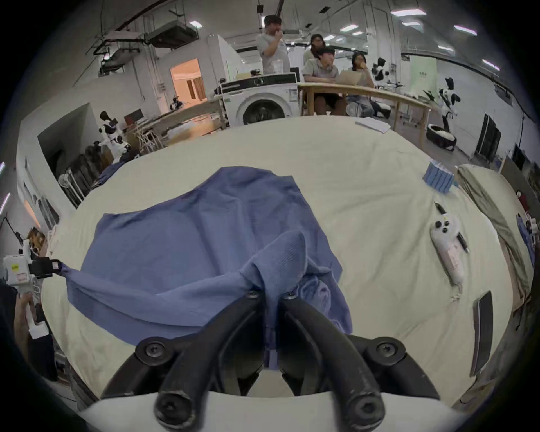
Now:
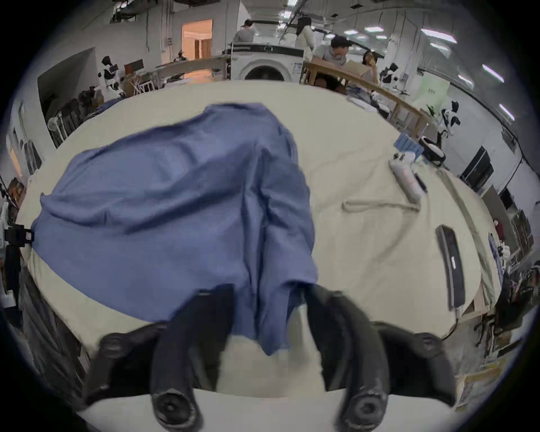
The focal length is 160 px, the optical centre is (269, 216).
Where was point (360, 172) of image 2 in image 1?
[404, 277]
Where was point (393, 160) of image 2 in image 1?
[435, 230]
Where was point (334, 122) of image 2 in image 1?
[361, 182]
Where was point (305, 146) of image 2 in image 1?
[339, 262]
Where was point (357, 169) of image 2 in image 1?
[400, 275]
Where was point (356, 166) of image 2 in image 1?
[399, 268]
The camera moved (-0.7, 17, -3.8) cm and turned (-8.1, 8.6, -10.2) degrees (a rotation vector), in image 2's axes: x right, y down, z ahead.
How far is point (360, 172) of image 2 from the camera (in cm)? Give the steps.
In image 1: (404, 277)
Lens distortion: too large to triangulate
Estimated depth ≈ 24.4 cm
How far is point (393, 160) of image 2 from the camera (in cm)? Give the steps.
In image 1: (435, 230)
Lens distortion: too large to triangulate
Estimated depth ≈ 26.9 cm
